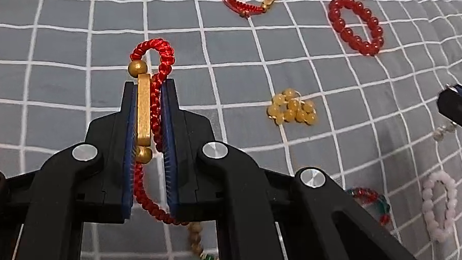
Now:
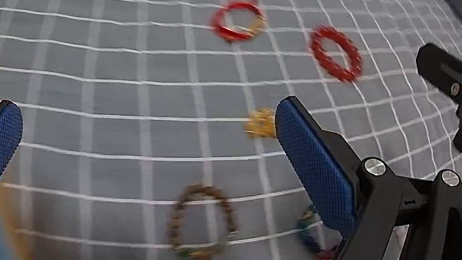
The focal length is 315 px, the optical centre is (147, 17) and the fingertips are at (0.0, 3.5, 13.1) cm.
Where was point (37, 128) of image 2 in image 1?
[29, 129]
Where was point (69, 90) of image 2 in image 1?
[65, 83]
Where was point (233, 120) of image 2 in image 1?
[253, 105]
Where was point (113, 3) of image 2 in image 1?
out of view
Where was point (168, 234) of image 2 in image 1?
[189, 240]
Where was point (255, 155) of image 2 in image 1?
[281, 144]
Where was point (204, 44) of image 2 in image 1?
[215, 20]
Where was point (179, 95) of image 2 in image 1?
[190, 80]
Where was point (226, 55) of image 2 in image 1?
[240, 30]
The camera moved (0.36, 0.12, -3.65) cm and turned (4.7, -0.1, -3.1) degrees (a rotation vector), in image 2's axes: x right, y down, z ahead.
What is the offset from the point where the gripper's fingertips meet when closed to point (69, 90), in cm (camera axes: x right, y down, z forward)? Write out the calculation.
In image 1: (65, 83)
Lens distortion: too large to triangulate
Depth by eye ≈ 27.2 cm
Right of the camera ≈ -6.9 cm
Down from the camera ≈ 6.6 cm
From the fingertips = (right, down, depth) − fingertips = (-6.9, 6.6, 27.2) − (0.0, 3.5, 13.1) = (-6.9, 3.1, 14.1) cm
Would the fingertips close on that exact spot? no
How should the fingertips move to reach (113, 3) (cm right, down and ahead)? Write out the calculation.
In image 1: out of view, so can't triangulate
Depth by eye ≈ 35.7 cm
Right of the camera = (x − centre x) × depth ÷ focal length = (113 − 147) × 35.7 ÷ 315 = -3.9 cm
Down from the camera = (y − centre y) × depth ÷ focal length = (3 − 17) × 35.7 ÷ 315 = -1.6 cm
From the fingertips = (right, down, depth) − fingertips = (-3.9, -1.6, 35.7) − (0.0, 3.5, 13.1) = (-3.9, -5.1, 22.6) cm
Would the fingertips close on that exact spot? no
